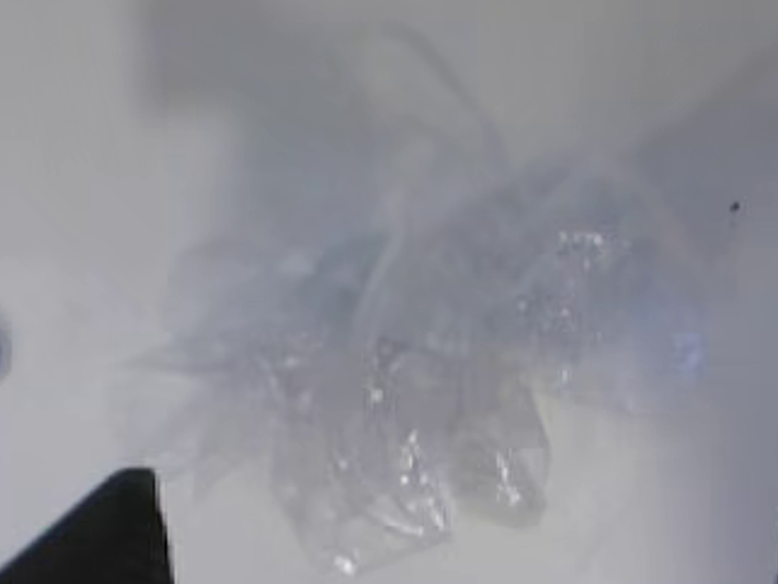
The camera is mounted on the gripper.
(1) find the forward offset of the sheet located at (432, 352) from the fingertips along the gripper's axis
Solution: 3.3 inches.
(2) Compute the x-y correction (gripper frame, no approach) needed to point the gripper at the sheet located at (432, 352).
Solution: 0.2 inches left / 1.2 inches down.
